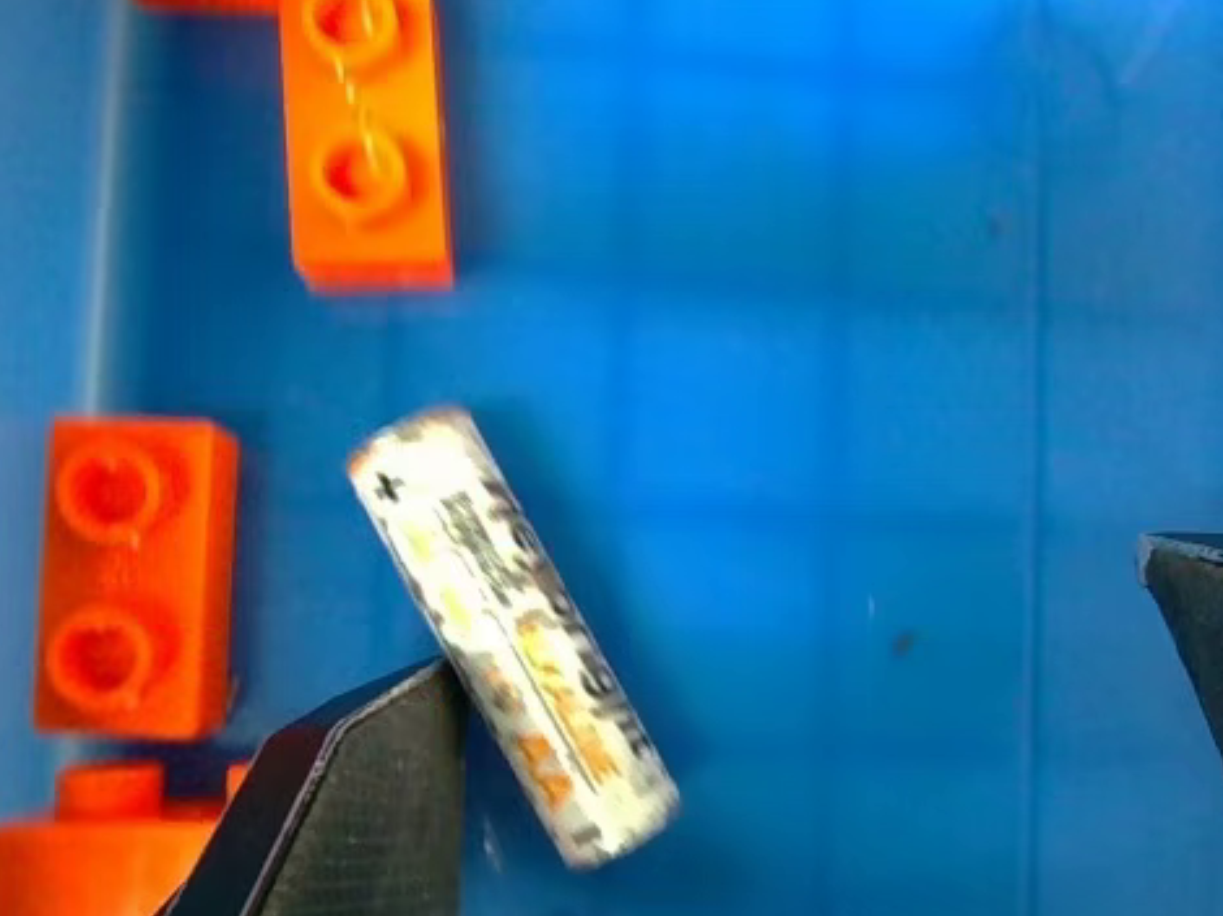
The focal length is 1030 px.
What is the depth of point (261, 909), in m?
0.065
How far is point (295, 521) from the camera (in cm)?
11.3
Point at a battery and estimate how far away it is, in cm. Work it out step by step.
Pixel: (474, 568)
Opposite edges: (396, 425), (632, 847)
Apparent size = √((632 - 396)² + (847 - 425)²) = 484 px
Physical size ≈ 4.9 cm
Depth = focal length × physical size / apparent size = 1030 × 4.9 / 484 = 10.4 cm
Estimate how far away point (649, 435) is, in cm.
11.9
